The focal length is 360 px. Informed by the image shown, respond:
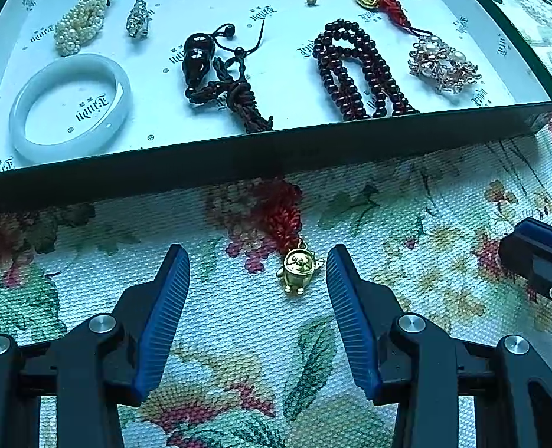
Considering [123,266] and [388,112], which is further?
[388,112]

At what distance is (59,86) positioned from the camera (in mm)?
164

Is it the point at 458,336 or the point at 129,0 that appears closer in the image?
the point at 458,336

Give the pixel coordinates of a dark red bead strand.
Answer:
(353, 71)

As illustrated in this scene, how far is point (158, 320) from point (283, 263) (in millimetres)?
67

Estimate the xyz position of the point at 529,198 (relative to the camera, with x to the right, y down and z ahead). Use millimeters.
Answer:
(139, -8, 165)

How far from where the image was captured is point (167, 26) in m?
0.186

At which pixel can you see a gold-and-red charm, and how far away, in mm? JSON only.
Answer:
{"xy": [380, 0], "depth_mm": 203}

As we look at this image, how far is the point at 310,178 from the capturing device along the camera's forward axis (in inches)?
6.22

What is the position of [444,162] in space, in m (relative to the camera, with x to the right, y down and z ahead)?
(0.085, -0.028, 0.168)

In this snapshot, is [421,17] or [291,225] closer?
[291,225]

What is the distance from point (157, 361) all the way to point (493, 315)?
139mm

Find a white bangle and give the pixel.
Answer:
(70,109)

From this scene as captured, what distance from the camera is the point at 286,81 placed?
0.176 meters

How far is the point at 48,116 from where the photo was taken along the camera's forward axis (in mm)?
156

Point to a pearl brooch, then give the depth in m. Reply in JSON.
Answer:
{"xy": [442, 65], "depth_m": 0.181}

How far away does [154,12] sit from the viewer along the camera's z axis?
19.1cm

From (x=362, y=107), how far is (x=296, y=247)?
0.237 ft

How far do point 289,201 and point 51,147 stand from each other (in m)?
0.110

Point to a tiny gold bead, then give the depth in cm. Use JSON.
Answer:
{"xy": [310, 0], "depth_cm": 20.1}

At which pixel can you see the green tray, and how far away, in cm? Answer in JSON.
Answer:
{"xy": [200, 162], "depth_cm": 13.1}

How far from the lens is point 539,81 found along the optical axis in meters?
0.165

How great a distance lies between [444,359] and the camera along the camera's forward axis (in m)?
0.069
